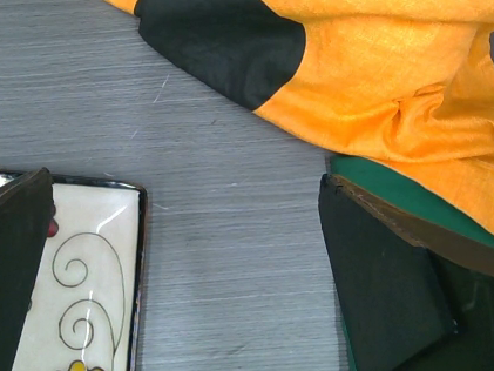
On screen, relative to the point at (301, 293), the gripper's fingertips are higher.
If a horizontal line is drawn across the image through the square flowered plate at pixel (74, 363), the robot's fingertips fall above it.
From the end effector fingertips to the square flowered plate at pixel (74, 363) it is 9.3 inches.
